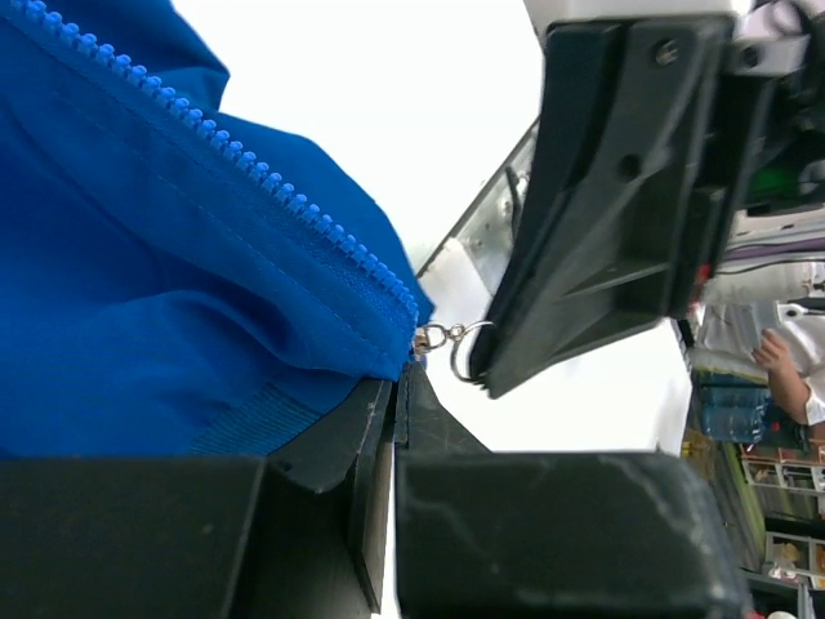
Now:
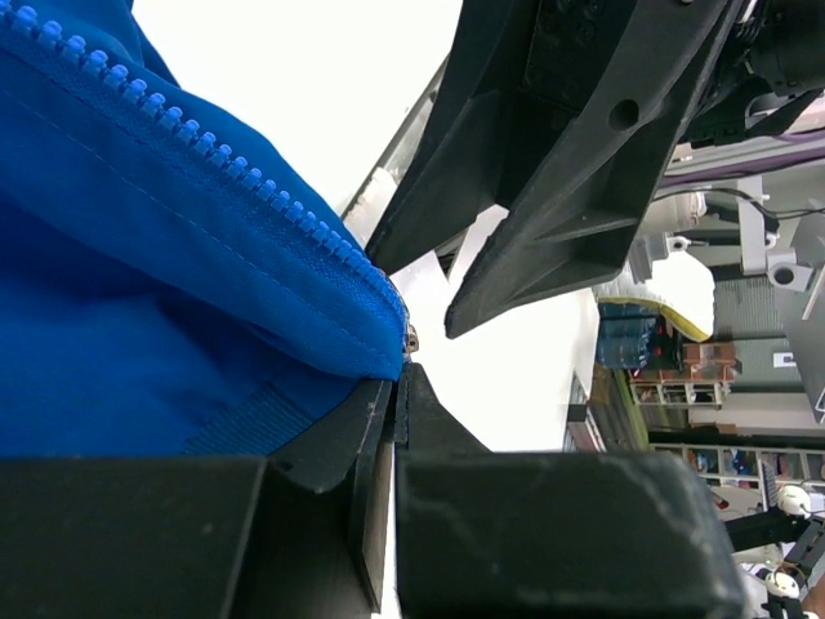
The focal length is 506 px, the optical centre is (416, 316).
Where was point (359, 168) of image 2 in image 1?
[430, 240]
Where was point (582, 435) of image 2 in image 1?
hidden
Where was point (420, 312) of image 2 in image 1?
hidden
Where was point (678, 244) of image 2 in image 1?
[792, 312]
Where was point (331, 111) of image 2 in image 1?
[407, 190]
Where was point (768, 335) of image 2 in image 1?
out of view
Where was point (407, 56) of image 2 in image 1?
[486, 135]
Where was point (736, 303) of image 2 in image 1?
out of view
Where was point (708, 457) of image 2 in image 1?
out of view
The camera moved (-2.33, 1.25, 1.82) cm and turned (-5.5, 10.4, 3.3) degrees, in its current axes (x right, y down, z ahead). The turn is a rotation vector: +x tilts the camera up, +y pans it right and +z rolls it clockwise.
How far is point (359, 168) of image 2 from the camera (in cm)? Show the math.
Same point in image 1: (430, 240)
Lens distortion: small
Corrected for the turn = (430, 240) rotated by (5.5, -10.4, -3.3) degrees = (331, 190)
Shift in x = 331 - 359 = -28 px
Pixels from centre = 331 - 416 = -85 px
Depth = (focal length × move right - pixels from centre × move ahead) / shift = (506 × (-2.33) - (-85) × 1.82) / (-28) = (-1178.98 - (-154.7)) / (-28) = -1024.28 / (-28) = 36.6 cm
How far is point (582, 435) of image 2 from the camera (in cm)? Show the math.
Same point in image 1: hidden, so can't triangulate
Depth ≈ 79.3 cm
